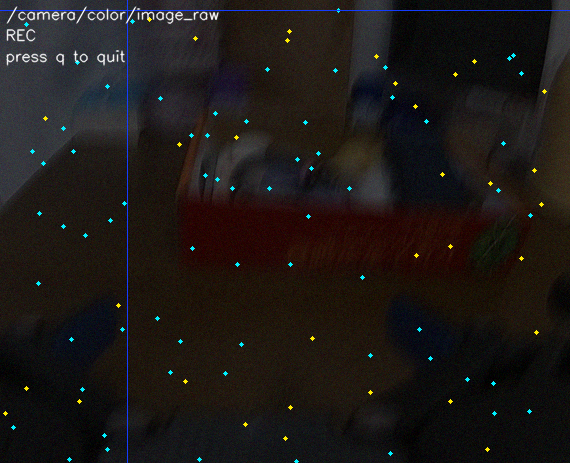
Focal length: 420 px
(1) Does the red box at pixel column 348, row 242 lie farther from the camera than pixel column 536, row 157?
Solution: No.
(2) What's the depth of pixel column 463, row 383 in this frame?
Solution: 0.074 m.
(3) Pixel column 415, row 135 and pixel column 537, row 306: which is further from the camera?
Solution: Pixel column 415, row 135.
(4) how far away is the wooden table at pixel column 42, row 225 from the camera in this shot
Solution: 0.369 m.
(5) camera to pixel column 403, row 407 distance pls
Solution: 0.067 m.
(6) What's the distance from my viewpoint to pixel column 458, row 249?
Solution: 0.363 m.
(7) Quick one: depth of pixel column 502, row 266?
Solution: 0.384 m.
